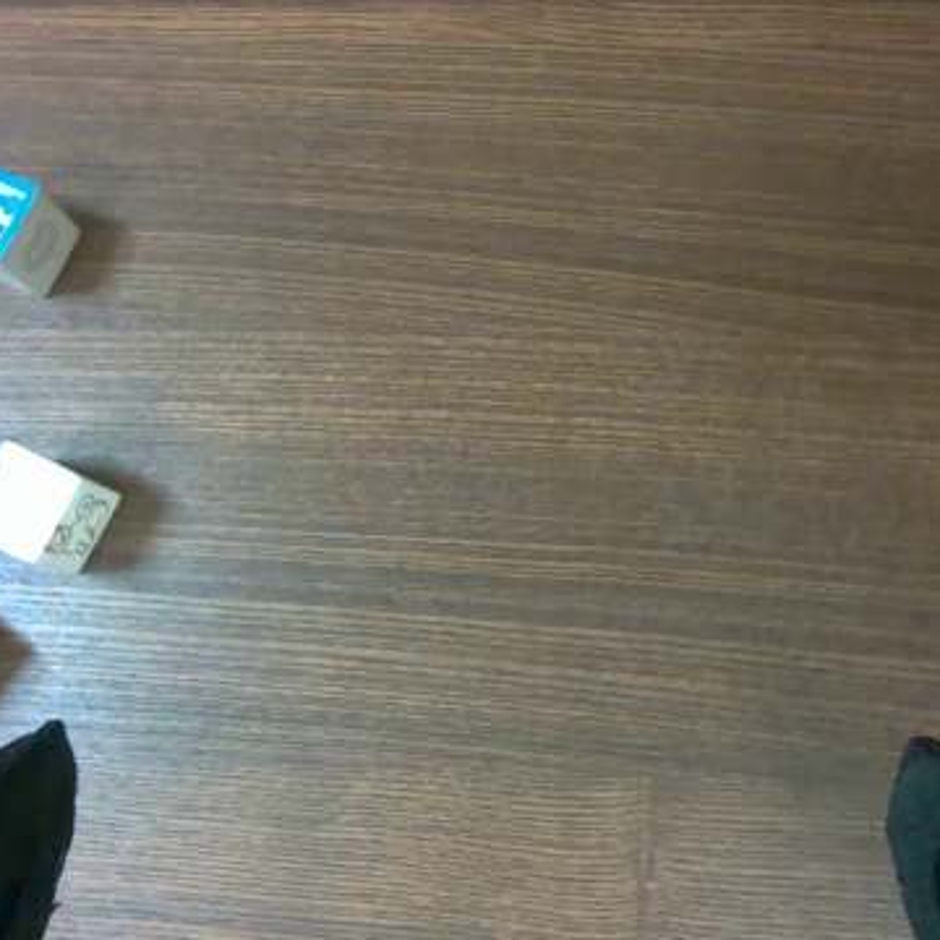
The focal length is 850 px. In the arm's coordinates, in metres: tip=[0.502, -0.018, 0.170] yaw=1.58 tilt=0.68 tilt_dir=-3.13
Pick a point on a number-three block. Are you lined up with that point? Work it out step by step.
Number-three block: pixel (1, 223)
Spot straight below the gripper: (486, 715)
Error right in the picture ≈ -0.165 m
Error up in the picture ≈ 0.160 m
Picture right, in the arm's axes = (cos(yaw), sin(yaw)) = (cos(1.58), sin(1.58)) = (-0.009, 1.000)
Picture up, in the arm's axes = (-sin(yaw), cos(yaw)) = (-1.000, -0.009)
Move = error right × picture right + error up × picture up = -0.165 × (-0.009, 1.000) + 0.160 × (-1.000, -0.009) = (-0.159, -0.166) m
Goal = tip + move = (0.502, -0.018) + (-0.159, -0.166) = (0.343, -0.184) m
Length of the move = √((-0.159)² + (-0.166)²) = 0.230 m
Lined up (within 0.02 m)? 0.230 ≥ 0.02, so no
